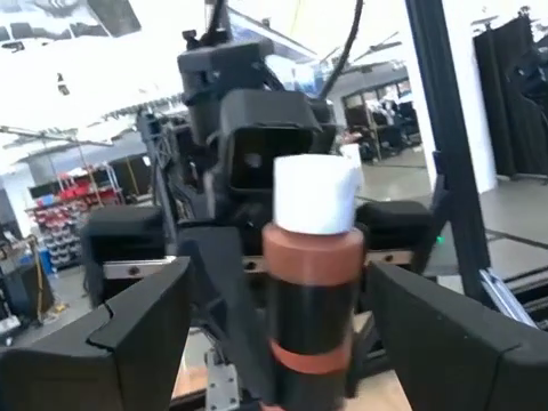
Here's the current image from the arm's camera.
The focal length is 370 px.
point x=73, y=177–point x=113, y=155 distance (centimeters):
60
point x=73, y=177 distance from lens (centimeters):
471
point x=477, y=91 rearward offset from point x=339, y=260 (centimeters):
413
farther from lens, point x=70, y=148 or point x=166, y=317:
point x=70, y=148
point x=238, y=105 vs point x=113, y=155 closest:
point x=238, y=105
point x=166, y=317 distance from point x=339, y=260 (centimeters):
6
